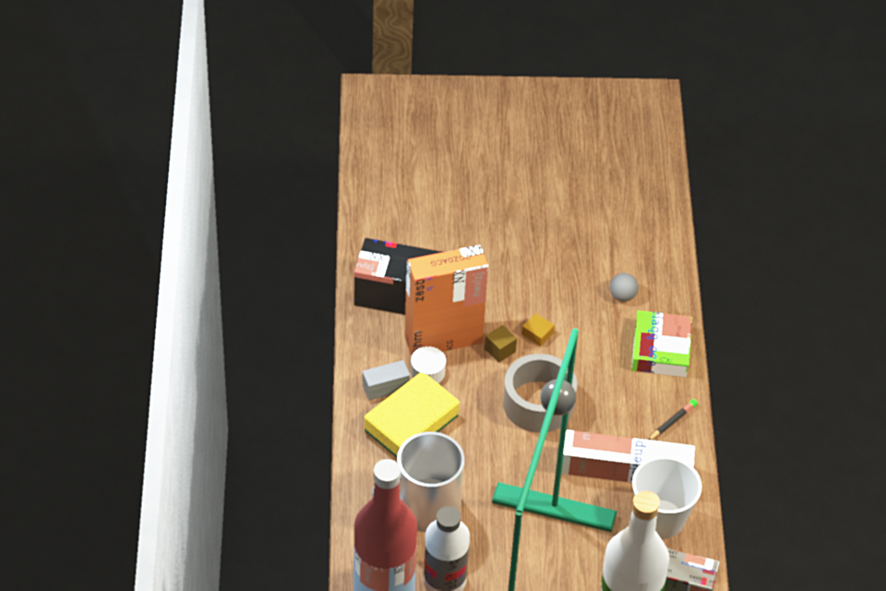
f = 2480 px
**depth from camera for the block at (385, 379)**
~10.9ft.

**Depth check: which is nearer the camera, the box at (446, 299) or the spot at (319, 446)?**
The box at (446, 299).

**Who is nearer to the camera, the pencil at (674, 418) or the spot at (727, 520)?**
The pencil at (674, 418).

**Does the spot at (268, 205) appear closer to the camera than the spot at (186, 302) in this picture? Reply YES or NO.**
NO.

